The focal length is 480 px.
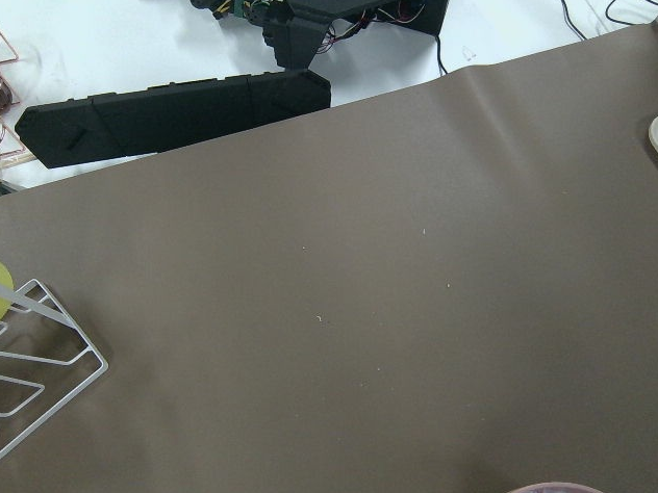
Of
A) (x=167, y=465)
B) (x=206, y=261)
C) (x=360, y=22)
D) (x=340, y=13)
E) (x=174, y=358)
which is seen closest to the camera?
(x=167, y=465)

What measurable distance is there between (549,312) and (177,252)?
1.422ft

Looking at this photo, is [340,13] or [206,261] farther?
[340,13]

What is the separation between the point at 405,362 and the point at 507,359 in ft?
0.373

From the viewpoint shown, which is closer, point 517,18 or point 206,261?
point 206,261

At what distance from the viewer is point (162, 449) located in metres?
0.485

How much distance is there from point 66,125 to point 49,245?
0.500ft

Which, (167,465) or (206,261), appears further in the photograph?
(206,261)

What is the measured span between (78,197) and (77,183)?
1.9 cm

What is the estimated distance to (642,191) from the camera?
0.618 meters

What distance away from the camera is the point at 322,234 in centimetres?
57.6

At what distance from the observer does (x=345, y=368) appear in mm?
522

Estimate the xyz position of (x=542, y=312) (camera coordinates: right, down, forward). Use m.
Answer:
(0.245, 0.076, 0.555)

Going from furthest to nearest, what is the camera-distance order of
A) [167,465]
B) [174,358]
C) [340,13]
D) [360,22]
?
[360,22] → [340,13] → [174,358] → [167,465]

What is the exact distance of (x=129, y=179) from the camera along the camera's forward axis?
0.589m

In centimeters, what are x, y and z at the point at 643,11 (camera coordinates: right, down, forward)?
(57.0, -42.5, 87.1)

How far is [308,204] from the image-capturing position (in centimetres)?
58.9

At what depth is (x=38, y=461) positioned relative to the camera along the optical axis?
476 millimetres

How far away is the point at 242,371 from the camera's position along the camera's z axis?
51.6 cm

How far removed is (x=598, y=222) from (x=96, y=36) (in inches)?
31.56

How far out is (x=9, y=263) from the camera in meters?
0.546

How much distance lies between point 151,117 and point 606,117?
602 mm

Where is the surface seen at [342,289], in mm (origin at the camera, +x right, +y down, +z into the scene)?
(15, 49, 554)
